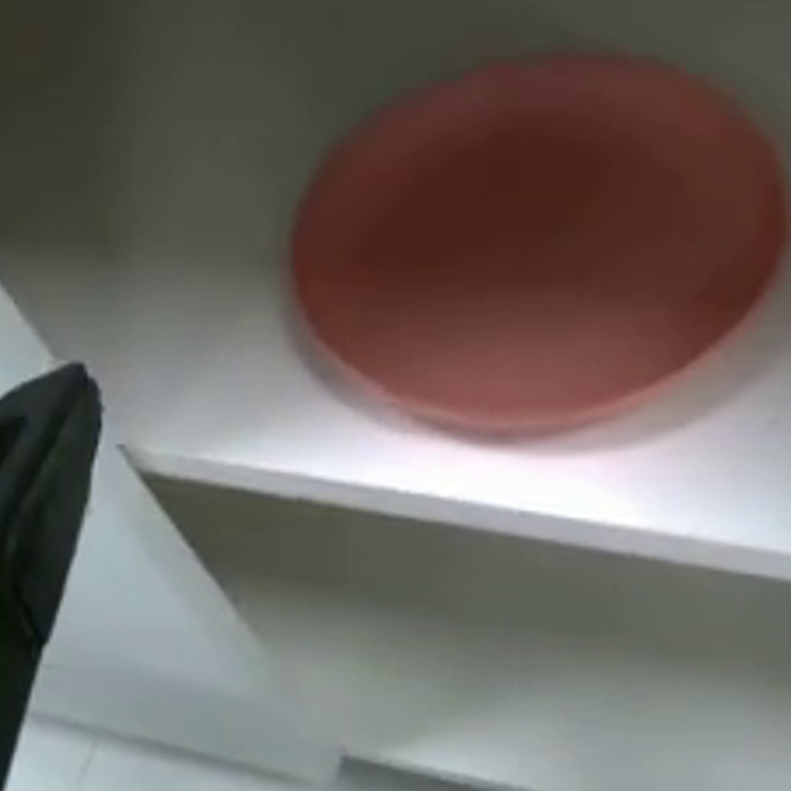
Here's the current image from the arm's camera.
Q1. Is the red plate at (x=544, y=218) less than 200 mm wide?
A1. Yes.

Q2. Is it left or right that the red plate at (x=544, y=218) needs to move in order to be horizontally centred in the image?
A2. Left.

